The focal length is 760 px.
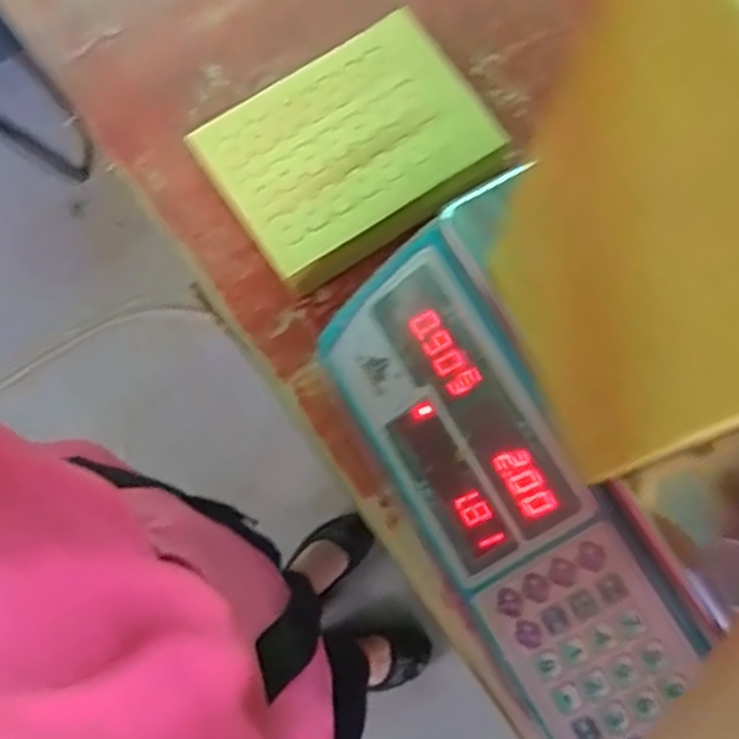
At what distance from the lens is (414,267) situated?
405mm

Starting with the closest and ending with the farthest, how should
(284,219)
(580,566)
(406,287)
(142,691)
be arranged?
(142,691)
(580,566)
(406,287)
(284,219)

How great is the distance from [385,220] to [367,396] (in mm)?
110

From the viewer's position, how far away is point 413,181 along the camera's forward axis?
1.533 ft

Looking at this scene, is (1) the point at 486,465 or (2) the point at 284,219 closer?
(1) the point at 486,465

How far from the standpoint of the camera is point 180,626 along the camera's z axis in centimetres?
28.4

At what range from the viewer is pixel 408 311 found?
410 millimetres

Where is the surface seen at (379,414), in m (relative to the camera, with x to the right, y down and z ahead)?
(0.007, 0.026, 0.423)

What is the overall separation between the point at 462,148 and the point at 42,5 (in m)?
0.344

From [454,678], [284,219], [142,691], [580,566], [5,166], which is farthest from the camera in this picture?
[5,166]

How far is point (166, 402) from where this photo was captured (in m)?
1.468

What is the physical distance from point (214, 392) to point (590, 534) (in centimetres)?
118.4

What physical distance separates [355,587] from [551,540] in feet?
3.081

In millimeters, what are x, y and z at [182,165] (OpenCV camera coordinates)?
(-119, -132, 517)

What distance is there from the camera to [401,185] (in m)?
0.468

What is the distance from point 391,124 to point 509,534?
0.260 meters

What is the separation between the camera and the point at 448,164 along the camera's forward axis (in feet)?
1.525

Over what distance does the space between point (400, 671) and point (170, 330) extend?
2.397 ft

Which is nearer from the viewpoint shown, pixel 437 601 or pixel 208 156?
pixel 437 601

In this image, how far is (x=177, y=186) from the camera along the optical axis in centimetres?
51.9

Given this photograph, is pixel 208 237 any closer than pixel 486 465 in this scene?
No

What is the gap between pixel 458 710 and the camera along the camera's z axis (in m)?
1.173

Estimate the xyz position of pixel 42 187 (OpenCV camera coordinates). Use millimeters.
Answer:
(-559, -312, 1398)
